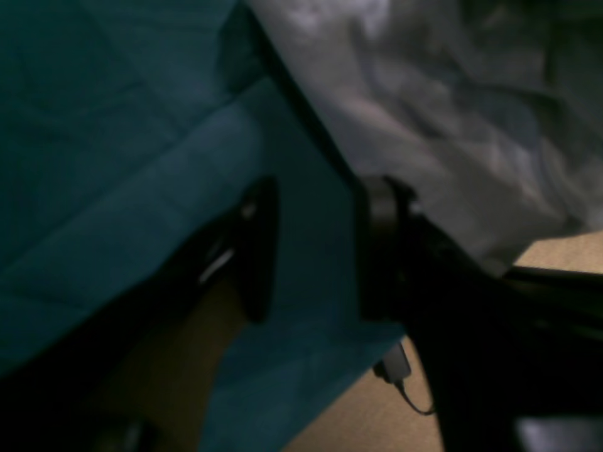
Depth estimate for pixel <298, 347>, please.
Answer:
7.8 inches
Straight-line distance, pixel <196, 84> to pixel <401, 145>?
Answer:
4.9 inches
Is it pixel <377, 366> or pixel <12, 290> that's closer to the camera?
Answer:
pixel <12, 290>
